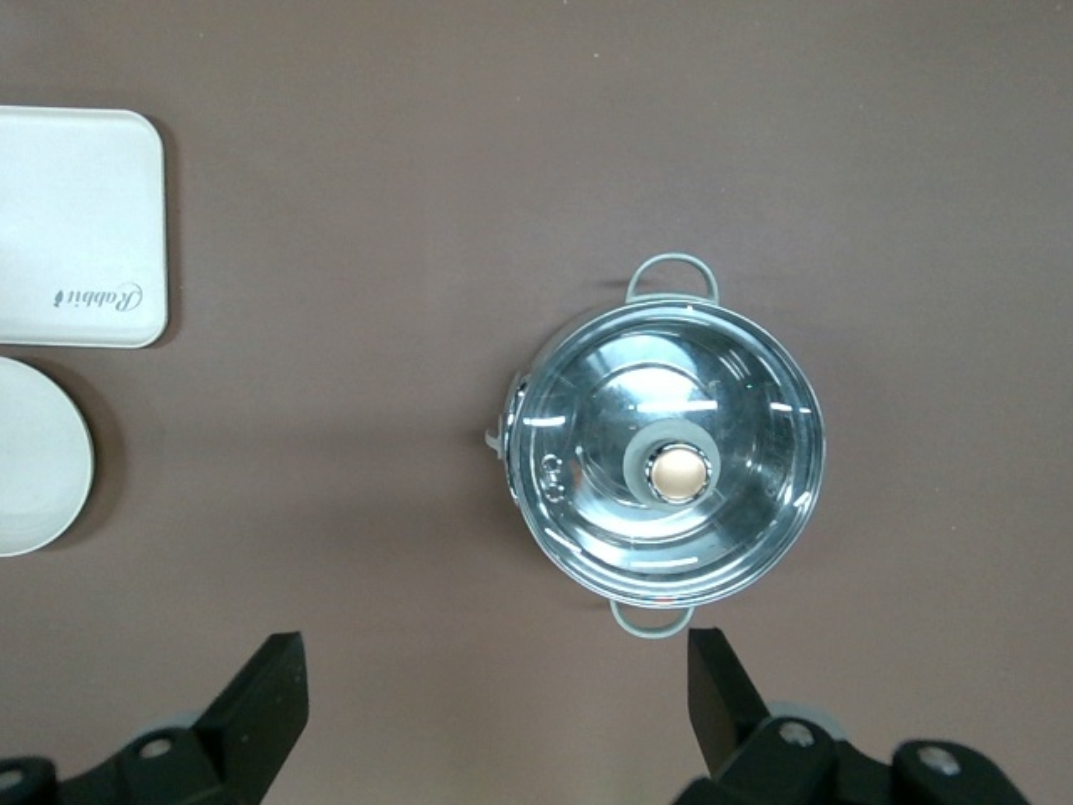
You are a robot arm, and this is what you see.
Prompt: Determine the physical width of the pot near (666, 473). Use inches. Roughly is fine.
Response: about 9 in

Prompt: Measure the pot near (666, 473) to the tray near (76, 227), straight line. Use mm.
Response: about 596 mm

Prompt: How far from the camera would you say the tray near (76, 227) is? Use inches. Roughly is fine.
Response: about 24 in

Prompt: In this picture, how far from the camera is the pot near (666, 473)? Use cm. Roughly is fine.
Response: about 45 cm

